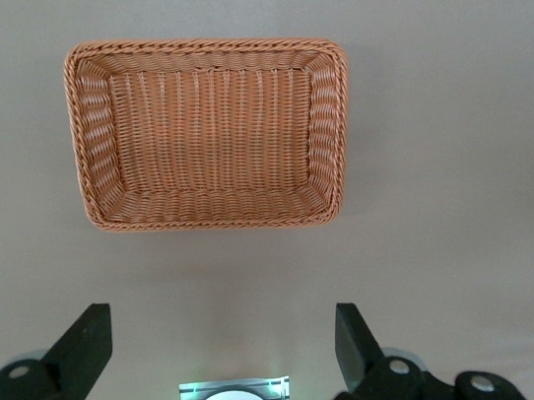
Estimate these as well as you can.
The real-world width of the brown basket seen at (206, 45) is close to 24.1 centimeters.
